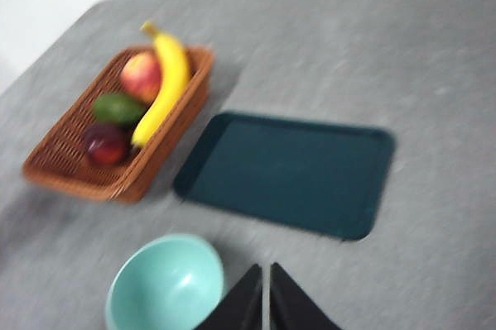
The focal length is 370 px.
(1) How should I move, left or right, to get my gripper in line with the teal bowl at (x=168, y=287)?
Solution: Left
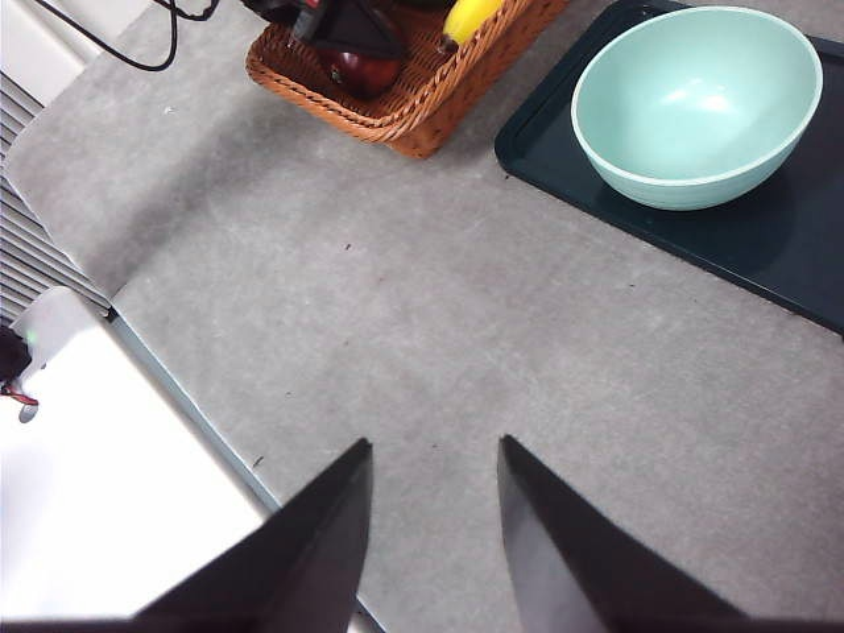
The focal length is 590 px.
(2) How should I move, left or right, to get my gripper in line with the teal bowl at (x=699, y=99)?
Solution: Right
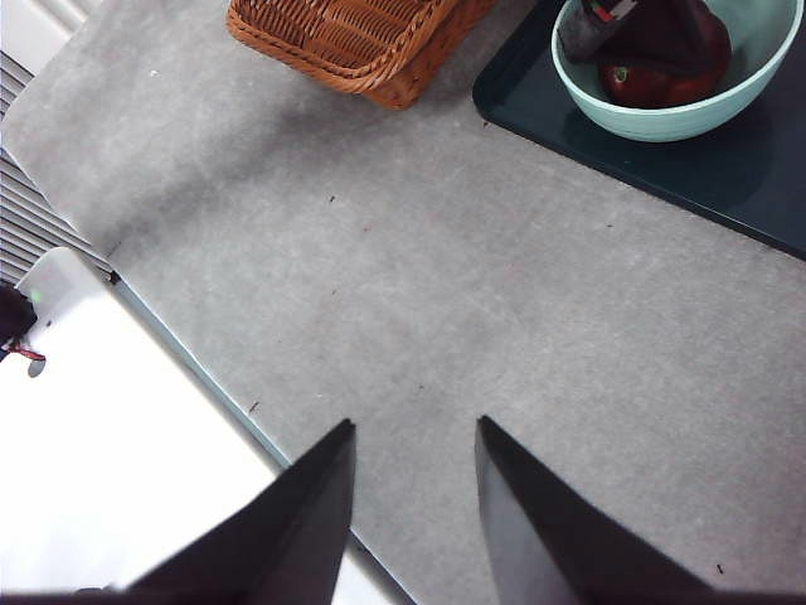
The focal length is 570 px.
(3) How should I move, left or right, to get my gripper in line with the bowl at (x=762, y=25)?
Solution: Right
